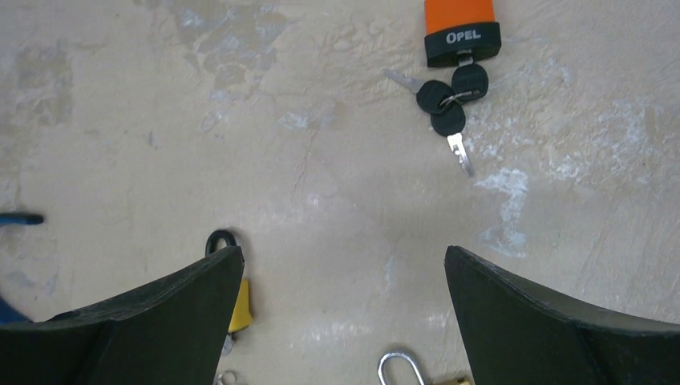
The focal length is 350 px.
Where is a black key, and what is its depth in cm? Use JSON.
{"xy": [471, 78], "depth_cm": 22.0}
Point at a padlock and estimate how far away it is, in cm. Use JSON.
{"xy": [463, 28], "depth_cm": 21.4}
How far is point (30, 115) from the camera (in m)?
0.345
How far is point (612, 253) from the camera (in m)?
0.217
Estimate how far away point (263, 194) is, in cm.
27.9
